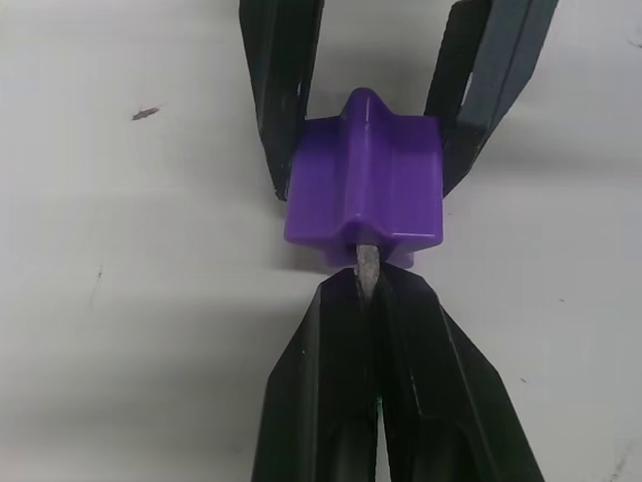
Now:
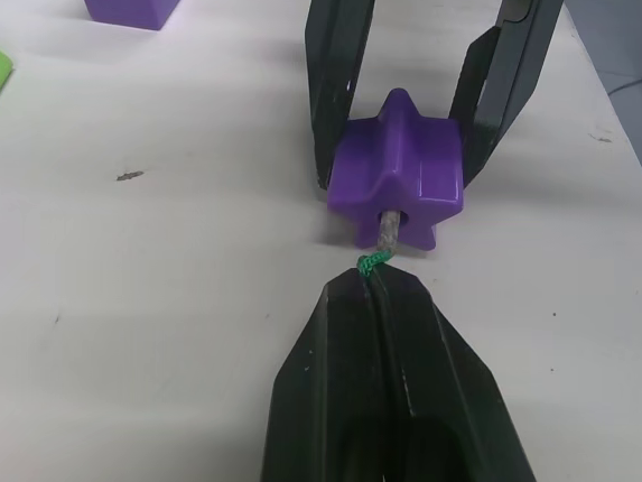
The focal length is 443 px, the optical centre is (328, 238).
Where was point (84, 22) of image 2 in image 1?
out of view
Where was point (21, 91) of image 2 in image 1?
[13, 18]
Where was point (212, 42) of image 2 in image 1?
out of view
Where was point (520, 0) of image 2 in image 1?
out of view
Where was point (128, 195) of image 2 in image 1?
[145, 138]
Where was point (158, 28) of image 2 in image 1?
out of view
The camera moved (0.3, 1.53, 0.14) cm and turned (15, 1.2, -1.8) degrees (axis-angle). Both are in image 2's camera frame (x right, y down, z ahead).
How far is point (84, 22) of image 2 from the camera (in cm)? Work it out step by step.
Match in image 1: out of view, so can't triangulate
Depth ≈ 17.3 cm
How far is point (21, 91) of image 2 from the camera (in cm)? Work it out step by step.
Match in image 1: (13, 18)
Lens distortion: small
With the camera's turn undone = (13, 18) rotated by (-15, -1.2, 1.8) degrees = (33, 138)
Disparity in y = 138 - 91 = 47 px
Pixels from centre = 138 - 238 = -100 px
Depth = (focal length · move down - pixels from centre · move ahead) / disparity = (443 · 1.53 - (-100) · 0.14) / 47 = (677.79 - (-14)) / 47 = 691.79 / 47 = 14.7 cm
